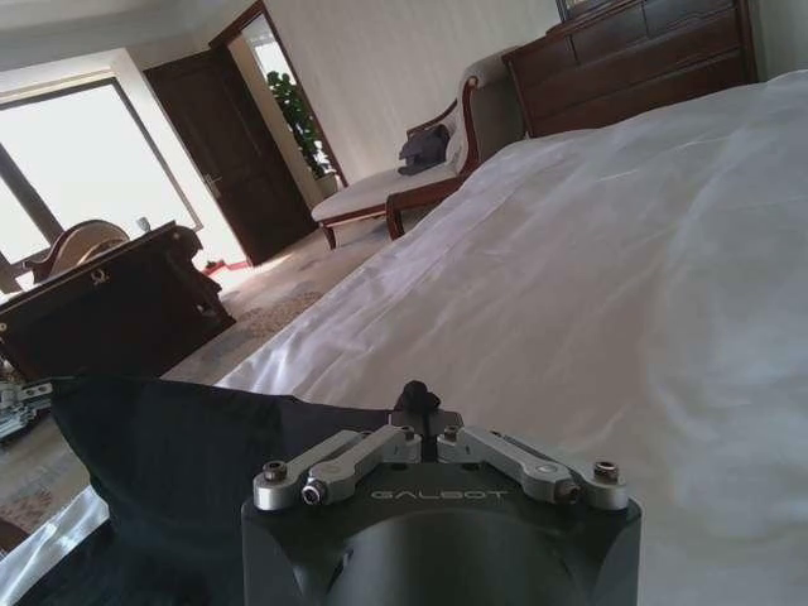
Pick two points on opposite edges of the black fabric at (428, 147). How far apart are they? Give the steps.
Actual size ≈ 36.1 cm
Opposite edges: (402, 158), (448, 139)
Size in the image = sqrt((448 - 402)^2 + (158 - 139)^2) = 50 px
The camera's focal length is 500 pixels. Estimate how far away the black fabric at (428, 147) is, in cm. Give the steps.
Depth = focal length * actual size / size in the image = 500 * 36.1 / 50 = 361.0 cm
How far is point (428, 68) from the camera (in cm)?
360.9
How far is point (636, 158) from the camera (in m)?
0.93
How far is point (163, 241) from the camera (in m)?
3.19
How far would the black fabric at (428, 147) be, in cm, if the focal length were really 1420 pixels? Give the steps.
Depth = focal length * actual size / size in the image = 1420 * 36.1 / 50 = 1025.2 cm
